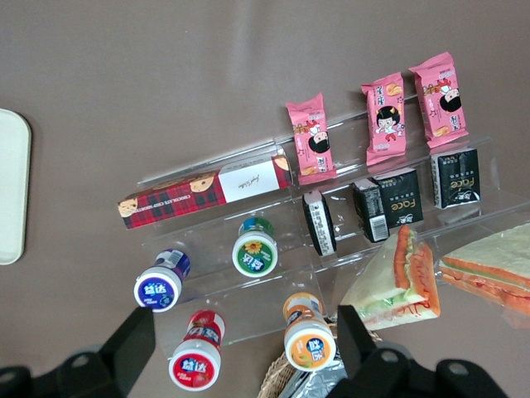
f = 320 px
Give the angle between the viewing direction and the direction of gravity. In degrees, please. 13
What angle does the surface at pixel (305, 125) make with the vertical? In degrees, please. 90
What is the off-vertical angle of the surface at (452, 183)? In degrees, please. 85
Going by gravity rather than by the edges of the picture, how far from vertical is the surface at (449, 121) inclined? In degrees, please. 87
